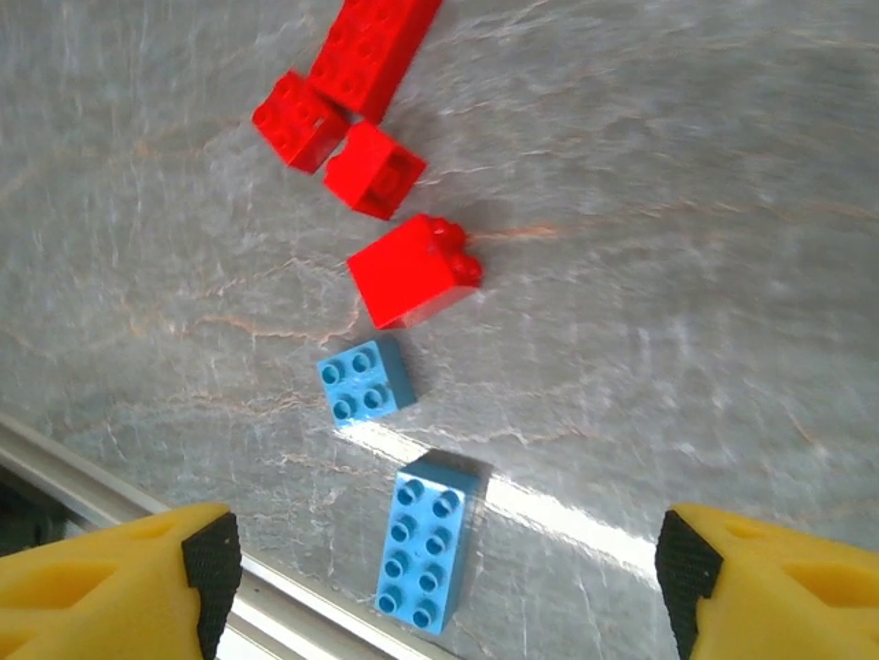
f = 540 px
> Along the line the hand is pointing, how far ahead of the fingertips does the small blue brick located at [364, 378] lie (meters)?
Approximately 0.128 m.
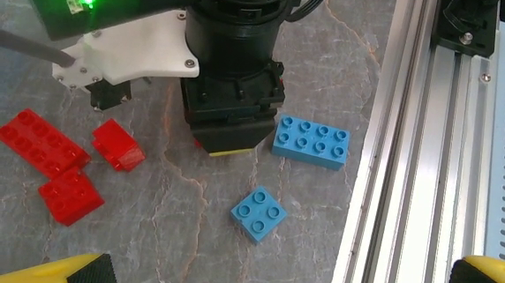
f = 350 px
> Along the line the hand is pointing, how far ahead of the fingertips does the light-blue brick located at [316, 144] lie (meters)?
Approximately 0.198 m.
